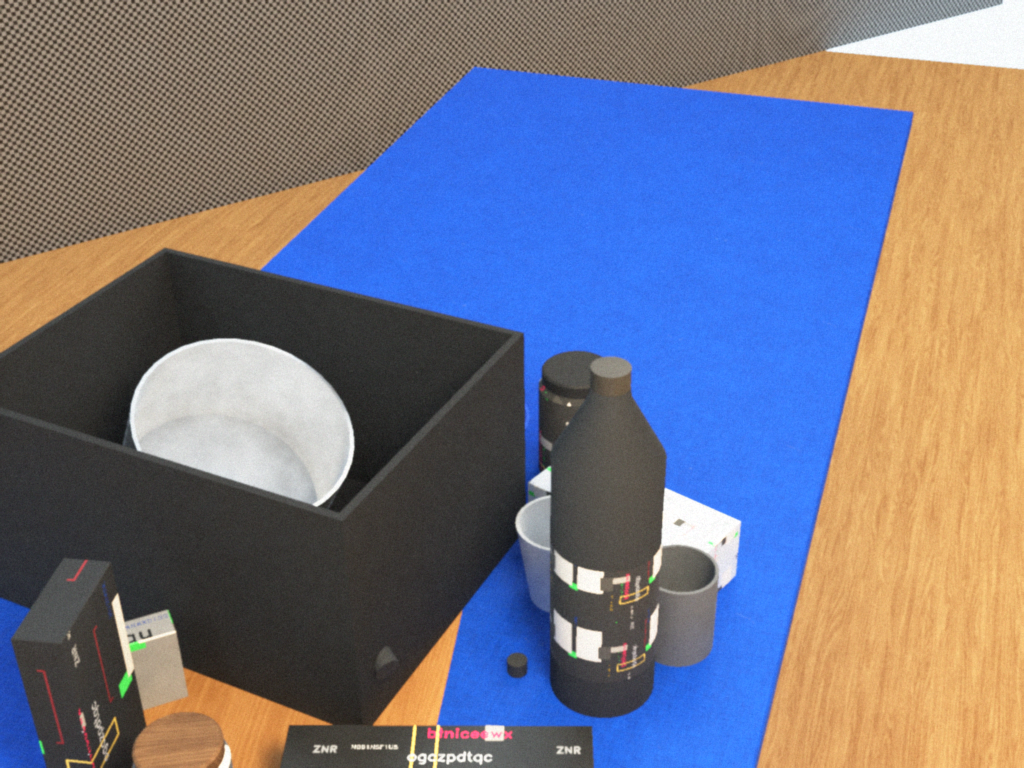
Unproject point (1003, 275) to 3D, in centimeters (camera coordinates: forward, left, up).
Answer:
(377.1, -135.4, 29.9)

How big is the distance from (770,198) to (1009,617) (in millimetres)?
1110

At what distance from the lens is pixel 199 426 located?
52.78 inches

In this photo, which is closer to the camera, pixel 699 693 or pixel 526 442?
pixel 699 693

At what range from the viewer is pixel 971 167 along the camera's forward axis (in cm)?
439.7

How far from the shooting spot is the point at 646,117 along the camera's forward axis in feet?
7.373

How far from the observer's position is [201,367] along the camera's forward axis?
50.80 inches

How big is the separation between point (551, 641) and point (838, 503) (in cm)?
190.6

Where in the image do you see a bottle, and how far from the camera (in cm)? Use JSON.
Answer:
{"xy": [605, 549], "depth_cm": 102.9}

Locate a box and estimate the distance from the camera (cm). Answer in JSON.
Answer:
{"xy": [80, 670], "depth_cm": 97.7}

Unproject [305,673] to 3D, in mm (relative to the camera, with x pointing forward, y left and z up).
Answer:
(1101, 166, -233)

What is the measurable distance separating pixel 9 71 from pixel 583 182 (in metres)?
2.272

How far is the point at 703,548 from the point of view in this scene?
1.205 meters

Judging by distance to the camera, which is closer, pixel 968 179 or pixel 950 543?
pixel 950 543

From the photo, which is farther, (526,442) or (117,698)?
(526,442)

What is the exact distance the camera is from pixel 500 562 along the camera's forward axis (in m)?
1.292

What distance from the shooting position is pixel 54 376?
4.125ft

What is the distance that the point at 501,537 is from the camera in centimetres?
128.1

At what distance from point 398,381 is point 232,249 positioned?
9.128 feet
